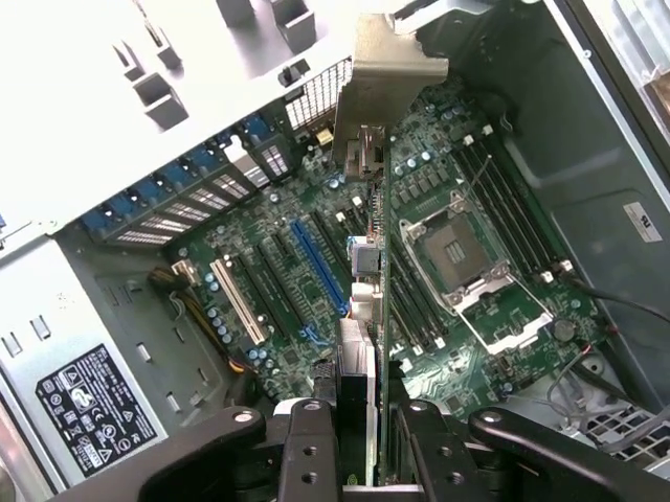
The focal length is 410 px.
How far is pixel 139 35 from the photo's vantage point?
40.6cm

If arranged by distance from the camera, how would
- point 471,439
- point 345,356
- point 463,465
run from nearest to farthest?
point 463,465
point 471,439
point 345,356

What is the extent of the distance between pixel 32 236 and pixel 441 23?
0.972 ft

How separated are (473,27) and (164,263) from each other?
317mm

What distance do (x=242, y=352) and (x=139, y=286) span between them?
11.5cm

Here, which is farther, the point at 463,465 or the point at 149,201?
the point at 149,201

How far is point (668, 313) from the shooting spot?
0.298 m

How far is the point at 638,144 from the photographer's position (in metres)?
0.240

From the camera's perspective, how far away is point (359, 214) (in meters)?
0.383

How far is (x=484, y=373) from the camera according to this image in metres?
0.384

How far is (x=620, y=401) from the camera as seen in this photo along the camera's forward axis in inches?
15.45

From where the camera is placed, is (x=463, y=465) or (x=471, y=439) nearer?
(x=463, y=465)

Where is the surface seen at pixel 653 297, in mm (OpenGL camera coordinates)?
(241, -31, -306)

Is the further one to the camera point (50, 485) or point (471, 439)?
point (50, 485)

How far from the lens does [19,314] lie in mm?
245

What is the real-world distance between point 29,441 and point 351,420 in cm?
23.0

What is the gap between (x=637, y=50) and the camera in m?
0.413

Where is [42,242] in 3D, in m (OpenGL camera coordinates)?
(-0.175, 0.008, -0.245)

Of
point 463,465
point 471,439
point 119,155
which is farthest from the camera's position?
point 119,155

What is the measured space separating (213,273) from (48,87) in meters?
0.257

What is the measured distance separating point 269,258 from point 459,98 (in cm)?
23.5

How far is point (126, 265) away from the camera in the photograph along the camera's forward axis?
1.018 ft

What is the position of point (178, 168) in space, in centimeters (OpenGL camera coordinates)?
(-10.1, 5.7, -26.7)
